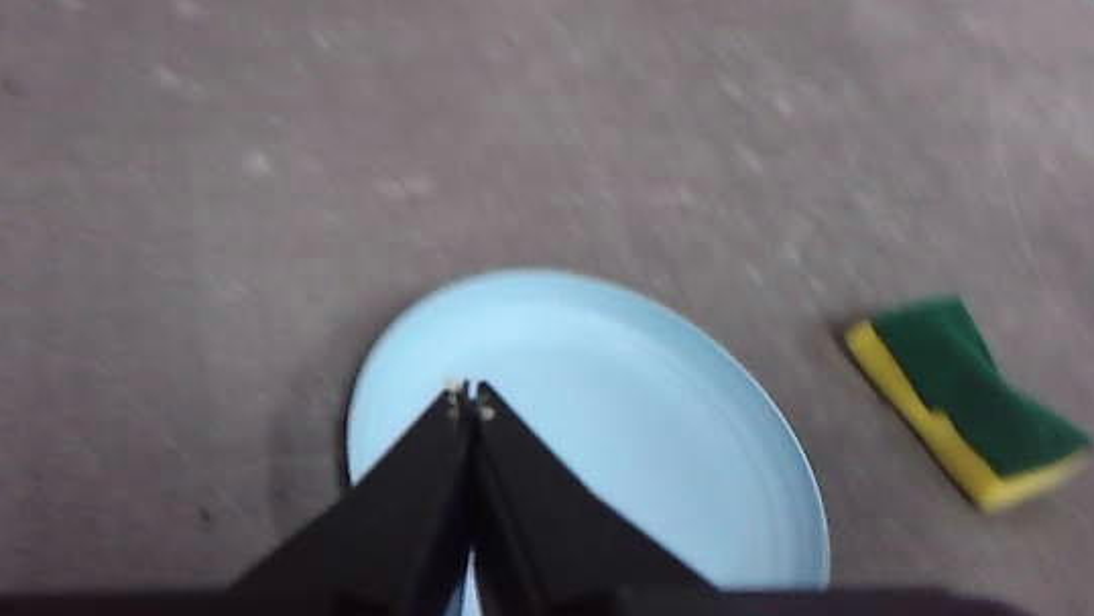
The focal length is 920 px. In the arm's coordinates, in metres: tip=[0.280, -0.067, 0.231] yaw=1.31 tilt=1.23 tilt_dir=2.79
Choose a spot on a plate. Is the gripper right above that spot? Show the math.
Plate: pixel (635, 442)
Where the gripper would land: below the image
Offset right in the image ~ 0.130 m
Offset up in the image ~ 0.167 m
Image right, in the arm's axes = (cos(yaw), sin(yaw)) = (cos(1.31), sin(1.31)) = (0.258, 0.966)
Image up, in the arm's axes = (-sin(yaw), cos(yaw)) = (-0.966, 0.258)
Move = offset right * image right + offset up * image up = 0.130 * (0.258, 0.966) + 0.167 * (-0.966, 0.258) = (-0.128, 0.169) m
Goal = tip + move = (0.280, -0.067) + (-0.128, 0.169) = (0.152, 0.102) m
Distance to move = sqrt((-0.128)**2 + 0.169**2) = 0.212 m
Lined up (within 0.02 m)? 0.212 >= 0.02, so no
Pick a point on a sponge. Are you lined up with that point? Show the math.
Sponge: pixel (970, 397)
Where the gripper would land: below the image
Offset right in the image ~ 0.292 m
Offset up in the image ~ 0.199 m
Image right, in the arm's axes = (cos(yaw), sin(yaw)) = (cos(1.31), sin(1.31)) = (0.258, 0.966)
Image up, in the arm's axes = (-sin(yaw), cos(yaw)) = (-0.966, 0.258)
Move = offset right * image right + offset up * image up = 0.292 * (0.258, 0.966) + 0.199 * (-0.966, 0.258) = (-0.117, 0.333) m
Goal = tip + move = (0.280, -0.067) + (-0.117, 0.333) = (0.163, 0.266) m
Distance to move = sqrt((-0.117)**2 + 0.333**2) = 0.353 m
Lined up (within 0.02 m)? 0.353 >= 0.02, so no
